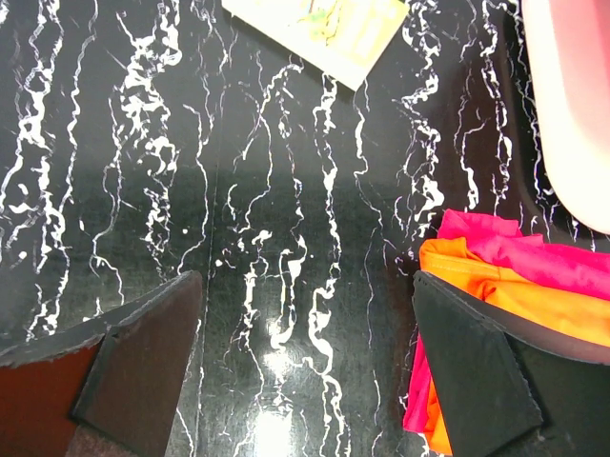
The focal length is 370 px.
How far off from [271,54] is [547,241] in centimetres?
40.9

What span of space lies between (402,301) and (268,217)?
0.571 ft

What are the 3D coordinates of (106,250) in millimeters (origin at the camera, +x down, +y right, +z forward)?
(18, -205, 374)

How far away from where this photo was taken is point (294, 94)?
44.4cm

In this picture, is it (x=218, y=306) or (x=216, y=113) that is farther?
(x=216, y=113)

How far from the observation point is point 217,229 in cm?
39.6

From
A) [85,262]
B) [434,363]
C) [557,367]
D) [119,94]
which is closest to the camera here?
[557,367]

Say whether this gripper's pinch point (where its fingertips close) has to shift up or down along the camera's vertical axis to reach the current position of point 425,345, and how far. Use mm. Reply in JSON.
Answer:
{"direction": "down", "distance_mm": 22}

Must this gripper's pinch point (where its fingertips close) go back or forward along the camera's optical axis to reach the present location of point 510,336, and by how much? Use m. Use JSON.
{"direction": "back", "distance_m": 0.067}

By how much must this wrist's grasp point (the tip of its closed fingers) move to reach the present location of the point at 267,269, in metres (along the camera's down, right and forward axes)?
(0.020, -0.042, 0.246)

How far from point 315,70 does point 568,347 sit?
17.41 inches

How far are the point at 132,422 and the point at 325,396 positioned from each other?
0.315 metres

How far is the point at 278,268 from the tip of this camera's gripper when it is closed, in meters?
0.251

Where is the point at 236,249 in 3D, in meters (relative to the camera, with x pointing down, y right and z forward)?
(0.018, -0.076, 0.395)

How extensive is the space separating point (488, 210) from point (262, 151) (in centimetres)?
28.0

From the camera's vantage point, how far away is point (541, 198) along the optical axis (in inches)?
18.39

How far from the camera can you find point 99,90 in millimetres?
408

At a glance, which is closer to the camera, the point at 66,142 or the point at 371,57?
the point at 66,142

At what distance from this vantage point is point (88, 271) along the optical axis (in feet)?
1.206

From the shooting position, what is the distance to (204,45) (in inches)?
17.29

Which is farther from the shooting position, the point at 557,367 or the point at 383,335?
the point at 383,335

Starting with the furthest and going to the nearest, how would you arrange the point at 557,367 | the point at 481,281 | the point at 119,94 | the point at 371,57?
1. the point at 371,57
2. the point at 119,94
3. the point at 481,281
4. the point at 557,367

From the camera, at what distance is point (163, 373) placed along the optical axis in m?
0.112

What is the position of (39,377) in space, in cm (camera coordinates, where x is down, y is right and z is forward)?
(2.4, -4.5, 6.1)

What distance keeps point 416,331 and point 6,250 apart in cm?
42.5

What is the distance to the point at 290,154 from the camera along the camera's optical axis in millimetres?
427

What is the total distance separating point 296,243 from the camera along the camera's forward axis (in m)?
0.406
